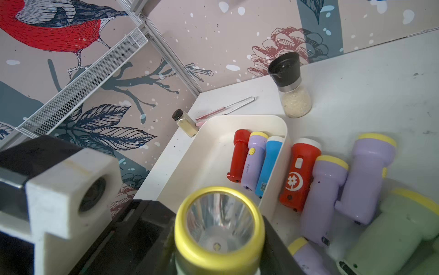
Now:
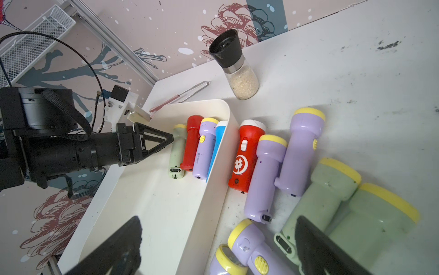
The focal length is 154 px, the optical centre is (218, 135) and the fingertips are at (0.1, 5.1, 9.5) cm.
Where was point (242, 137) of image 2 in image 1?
[297, 155]
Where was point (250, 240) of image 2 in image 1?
[309, 260]
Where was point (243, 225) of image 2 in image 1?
[299, 244]
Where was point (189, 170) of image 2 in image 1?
[236, 180]
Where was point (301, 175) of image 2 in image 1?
[371, 203]
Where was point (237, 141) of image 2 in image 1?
[290, 158]
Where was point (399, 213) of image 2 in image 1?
out of view
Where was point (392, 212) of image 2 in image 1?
out of view
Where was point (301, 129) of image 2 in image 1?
[368, 154]
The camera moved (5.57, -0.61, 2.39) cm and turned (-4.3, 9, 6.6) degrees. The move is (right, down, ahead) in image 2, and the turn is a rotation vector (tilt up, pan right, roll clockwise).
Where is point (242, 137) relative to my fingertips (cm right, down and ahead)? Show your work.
Same point in image 1: (297, 155)
Lens distortion: small
With the camera's turn undone = (297, 155) rotated by (4.3, -9, -6.6) degrees = (269, 135)
Parallax in x = 269 - 242 = 27 px
Pixels from centre = 269 - 218 = 51 px
Depth = (focal length * move right - pixels from centre * move ahead) / parallax = (154 * 5.57 - 51 * 2.39) / 27 = (857.78 - 121.89) / 27 = 735.89 / 27 = 27.3 cm
Right of the camera ~ 4.4 cm
Down from the camera ~ 0.3 cm
From the fingertips = (right, down, depth) - fingertips = (4.4, 0.3, 27.3) - (0.1, 5.1, 9.5) = (4.3, -4.8, 17.8) cm
Between the fingers? no
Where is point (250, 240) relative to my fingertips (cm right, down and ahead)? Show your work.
Same point in image 1: (309, 260)
Lens distortion: small
With the camera's turn undone = (309, 260) rotated by (4.3, -9, -6.6) degrees = (286, 225)
Parallax in x = 286 - 250 = 36 px
Pixels from centre = 286 - 218 = 68 px
Depth = (focal length * move right - pixels from centre * move ahead) / parallax = (154 * 5.57 - 68 * 2.39) / 36 = (857.78 - 162.52) / 36 = 695.26 / 36 = 19.3 cm
Right of the camera ~ 4.1 cm
Down from the camera ~ 12.2 cm
From the fingertips = (right, down, depth) - fingertips = (4.1, 12.2, 19.3) - (0.1, 5.1, 9.5) = (4.0, 7.1, 9.8) cm
Between the fingers? no
